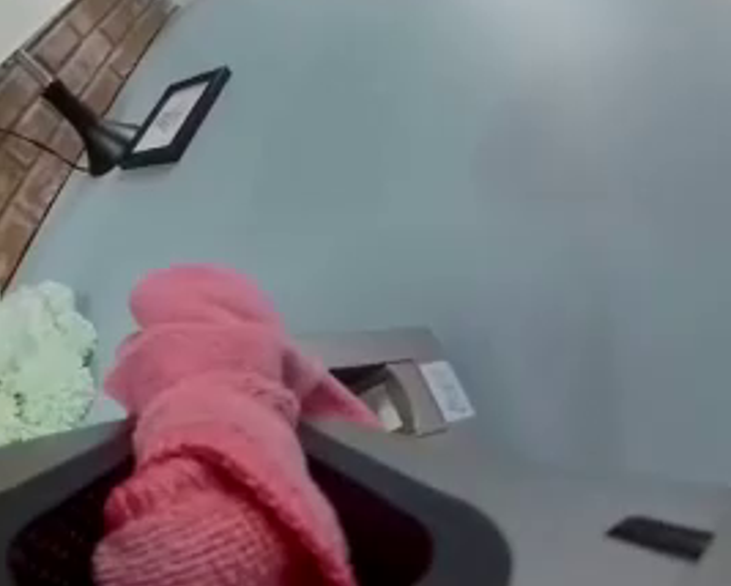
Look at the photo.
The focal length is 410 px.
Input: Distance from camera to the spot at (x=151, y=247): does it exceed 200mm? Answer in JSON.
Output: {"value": true}
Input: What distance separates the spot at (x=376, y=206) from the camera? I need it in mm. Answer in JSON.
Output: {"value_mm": 266}
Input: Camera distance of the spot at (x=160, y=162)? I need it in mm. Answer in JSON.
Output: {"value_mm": 389}
